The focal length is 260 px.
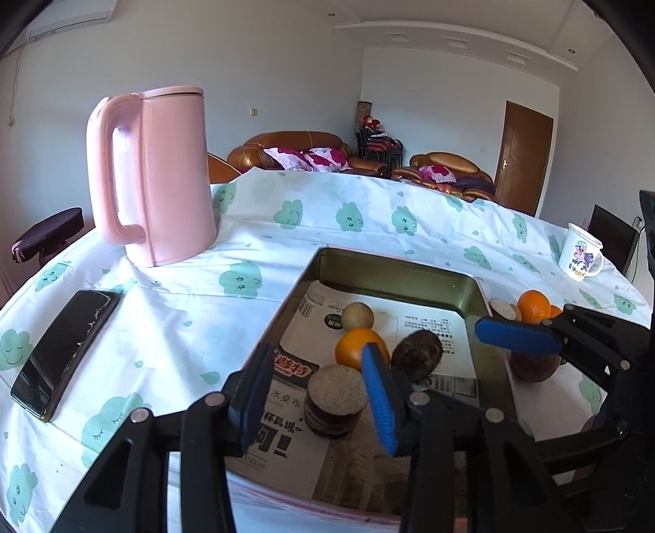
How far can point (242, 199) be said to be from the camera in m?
0.40

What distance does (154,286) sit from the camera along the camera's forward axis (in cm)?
22.7

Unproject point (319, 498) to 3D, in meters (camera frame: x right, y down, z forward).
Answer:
(-0.002, 0.115, 0.091)

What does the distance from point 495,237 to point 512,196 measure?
418.5cm

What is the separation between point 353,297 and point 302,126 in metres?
3.53

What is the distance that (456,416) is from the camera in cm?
6.7

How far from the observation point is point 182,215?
271 millimetres

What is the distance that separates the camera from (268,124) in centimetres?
270.0

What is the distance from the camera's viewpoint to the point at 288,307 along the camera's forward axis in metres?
0.17

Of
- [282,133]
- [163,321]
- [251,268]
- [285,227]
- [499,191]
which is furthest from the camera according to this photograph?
[499,191]

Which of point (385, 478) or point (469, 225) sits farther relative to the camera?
point (469, 225)

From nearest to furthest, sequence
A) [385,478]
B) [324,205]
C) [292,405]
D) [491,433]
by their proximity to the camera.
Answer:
1. [491,433]
2. [385,478]
3. [292,405]
4. [324,205]

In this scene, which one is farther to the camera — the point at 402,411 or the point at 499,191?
the point at 499,191

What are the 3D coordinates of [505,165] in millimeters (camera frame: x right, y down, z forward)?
(2906, -1695, 3255)

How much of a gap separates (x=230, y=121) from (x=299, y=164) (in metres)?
0.92

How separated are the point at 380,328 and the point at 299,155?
259.9 cm

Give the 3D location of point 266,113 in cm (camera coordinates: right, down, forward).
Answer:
(-69.1, -180.9, 260.8)

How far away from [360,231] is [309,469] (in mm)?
332

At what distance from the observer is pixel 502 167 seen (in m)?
3.31

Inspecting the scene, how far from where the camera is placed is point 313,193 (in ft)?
1.35

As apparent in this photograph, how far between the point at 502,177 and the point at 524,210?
672 millimetres

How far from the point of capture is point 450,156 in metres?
3.46

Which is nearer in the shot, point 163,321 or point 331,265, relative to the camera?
point 163,321
